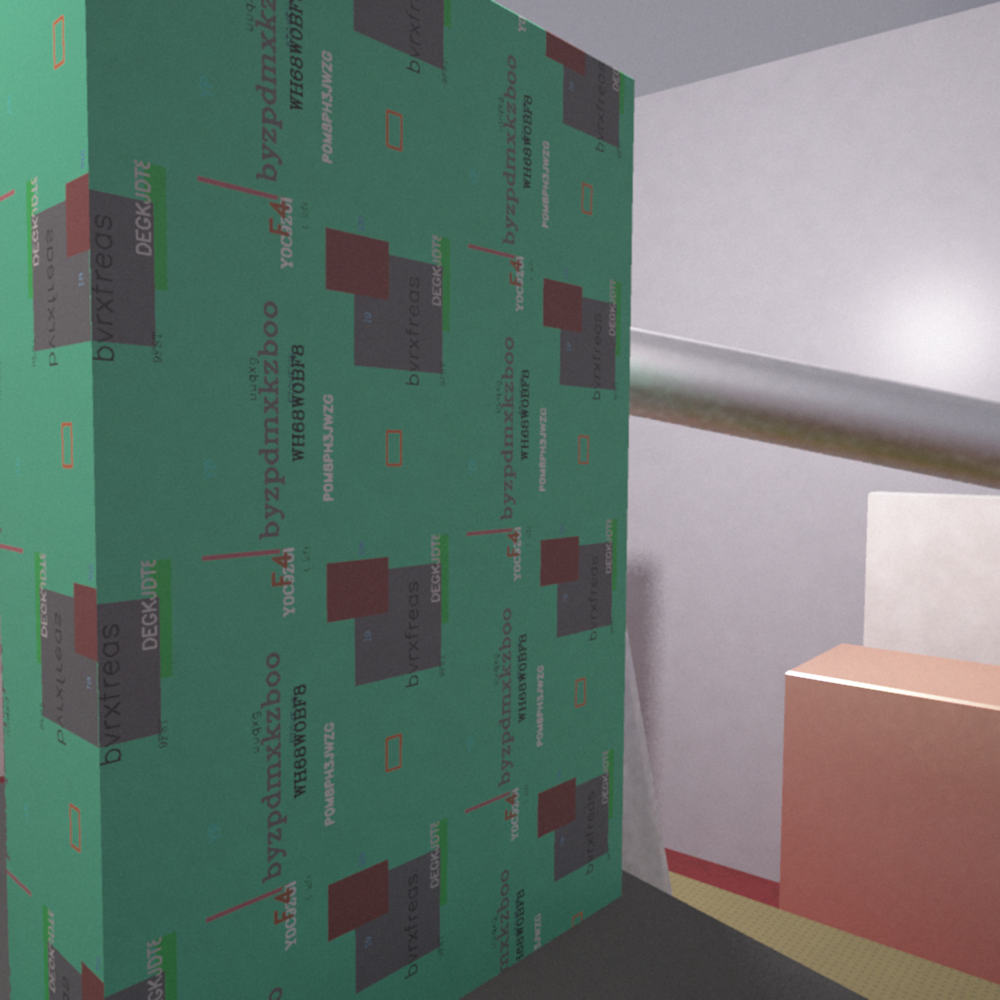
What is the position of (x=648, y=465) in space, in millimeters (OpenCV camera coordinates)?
(496, -115, 2916)

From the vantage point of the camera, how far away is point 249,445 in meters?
0.201

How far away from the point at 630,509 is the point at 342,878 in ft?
9.124

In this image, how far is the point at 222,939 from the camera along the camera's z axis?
202 millimetres

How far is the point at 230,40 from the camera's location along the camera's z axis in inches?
7.60

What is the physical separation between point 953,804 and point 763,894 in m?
1.630

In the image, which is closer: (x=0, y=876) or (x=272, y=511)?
(x=272, y=511)

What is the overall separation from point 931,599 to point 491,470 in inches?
64.11

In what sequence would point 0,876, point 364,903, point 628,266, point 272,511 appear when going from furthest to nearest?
point 0,876 → point 628,266 → point 364,903 → point 272,511

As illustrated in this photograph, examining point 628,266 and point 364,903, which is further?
point 628,266

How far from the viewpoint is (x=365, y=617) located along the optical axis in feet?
0.749

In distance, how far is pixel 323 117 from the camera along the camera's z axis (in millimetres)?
212

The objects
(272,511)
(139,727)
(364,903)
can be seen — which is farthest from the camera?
(364,903)

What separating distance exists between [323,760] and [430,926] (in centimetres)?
6.9

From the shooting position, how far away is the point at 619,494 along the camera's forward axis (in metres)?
0.310

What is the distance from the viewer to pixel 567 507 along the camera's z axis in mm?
288

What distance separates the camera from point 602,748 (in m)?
0.309

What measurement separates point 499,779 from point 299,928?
0.246 feet

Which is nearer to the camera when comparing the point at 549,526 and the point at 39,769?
the point at 39,769

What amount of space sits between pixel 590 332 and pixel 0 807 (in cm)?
34.1

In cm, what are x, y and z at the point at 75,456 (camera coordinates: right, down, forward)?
(-8.8, -0.9, 18.2)

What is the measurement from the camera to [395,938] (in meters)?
0.241

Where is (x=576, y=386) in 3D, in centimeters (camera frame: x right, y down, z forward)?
(2.5, -3.8, 28.9)
